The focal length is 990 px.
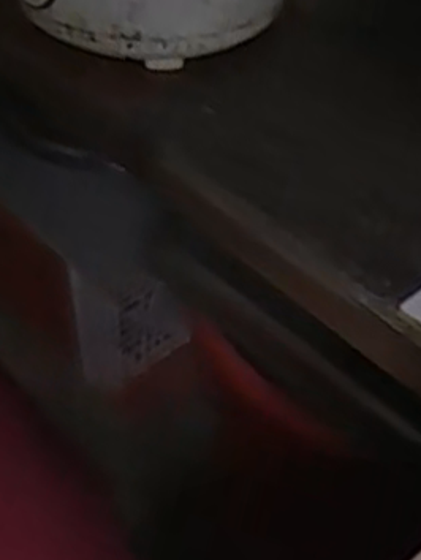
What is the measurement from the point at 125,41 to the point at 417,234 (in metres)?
0.329

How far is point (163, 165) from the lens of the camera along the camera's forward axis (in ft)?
2.905

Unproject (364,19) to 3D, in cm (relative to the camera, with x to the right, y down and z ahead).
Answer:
(17.1, -28.9, 109.3)

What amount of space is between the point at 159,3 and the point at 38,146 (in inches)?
16.65

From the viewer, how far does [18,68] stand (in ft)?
3.365

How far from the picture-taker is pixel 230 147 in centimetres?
89.1

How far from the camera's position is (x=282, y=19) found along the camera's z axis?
3.623 feet

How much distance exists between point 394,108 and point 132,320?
0.466 metres

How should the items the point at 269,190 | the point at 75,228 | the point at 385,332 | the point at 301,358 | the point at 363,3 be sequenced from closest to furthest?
the point at 385,332
the point at 269,190
the point at 301,358
the point at 363,3
the point at 75,228

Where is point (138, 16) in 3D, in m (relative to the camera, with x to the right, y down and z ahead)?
(-0.067, -0.245, 0.906)

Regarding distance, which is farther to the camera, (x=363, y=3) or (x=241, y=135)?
(x=363, y=3)

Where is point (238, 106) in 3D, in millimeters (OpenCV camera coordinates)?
(26, -166, 944)

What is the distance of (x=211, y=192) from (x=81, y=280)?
1.688 ft

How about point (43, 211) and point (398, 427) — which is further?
point (43, 211)

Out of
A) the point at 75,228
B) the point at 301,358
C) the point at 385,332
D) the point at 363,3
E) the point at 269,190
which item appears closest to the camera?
the point at 385,332

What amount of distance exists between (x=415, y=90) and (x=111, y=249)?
437 millimetres

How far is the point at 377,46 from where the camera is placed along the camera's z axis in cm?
109.8

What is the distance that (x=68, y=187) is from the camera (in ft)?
4.200

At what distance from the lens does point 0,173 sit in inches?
52.78

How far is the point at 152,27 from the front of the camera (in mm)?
910

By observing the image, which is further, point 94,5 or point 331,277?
point 94,5

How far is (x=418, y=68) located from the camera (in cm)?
109.1

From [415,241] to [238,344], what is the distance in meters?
0.242
